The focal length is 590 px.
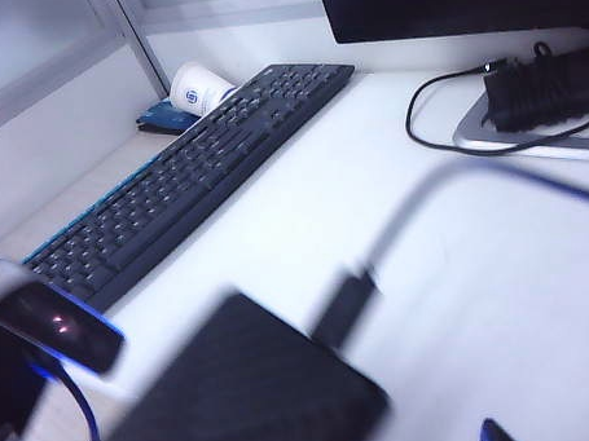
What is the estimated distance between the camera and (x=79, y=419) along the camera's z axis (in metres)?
0.50

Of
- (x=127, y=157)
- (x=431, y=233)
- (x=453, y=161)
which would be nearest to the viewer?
(x=431, y=233)

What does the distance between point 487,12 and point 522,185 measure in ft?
0.46

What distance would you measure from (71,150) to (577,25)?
69.3 cm

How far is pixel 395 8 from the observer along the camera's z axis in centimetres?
50.5

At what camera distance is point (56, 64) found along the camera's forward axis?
852 mm

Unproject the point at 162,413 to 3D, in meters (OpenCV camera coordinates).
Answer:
(-0.046, 0.067, 0.210)

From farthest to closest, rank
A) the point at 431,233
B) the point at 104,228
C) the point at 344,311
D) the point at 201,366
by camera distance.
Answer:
the point at 104,228
the point at 431,233
the point at 201,366
the point at 344,311

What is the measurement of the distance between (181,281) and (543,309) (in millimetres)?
283

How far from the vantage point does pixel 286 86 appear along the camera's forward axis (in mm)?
690

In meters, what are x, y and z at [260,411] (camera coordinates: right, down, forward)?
(-0.010, 0.057, 0.177)

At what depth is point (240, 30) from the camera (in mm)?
776

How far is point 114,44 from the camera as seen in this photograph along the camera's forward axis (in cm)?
89.7

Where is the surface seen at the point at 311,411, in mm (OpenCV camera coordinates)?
(5, 53, 165)

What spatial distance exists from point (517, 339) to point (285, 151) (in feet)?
1.10

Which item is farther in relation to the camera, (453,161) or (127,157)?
(127,157)

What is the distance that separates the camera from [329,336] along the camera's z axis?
0.18 m

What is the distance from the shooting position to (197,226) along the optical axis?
1.812ft

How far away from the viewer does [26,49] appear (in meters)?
0.83

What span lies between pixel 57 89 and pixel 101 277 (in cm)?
44.2

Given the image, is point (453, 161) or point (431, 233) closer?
point (431, 233)

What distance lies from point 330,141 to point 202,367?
41.0cm

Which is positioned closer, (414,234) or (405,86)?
(414,234)
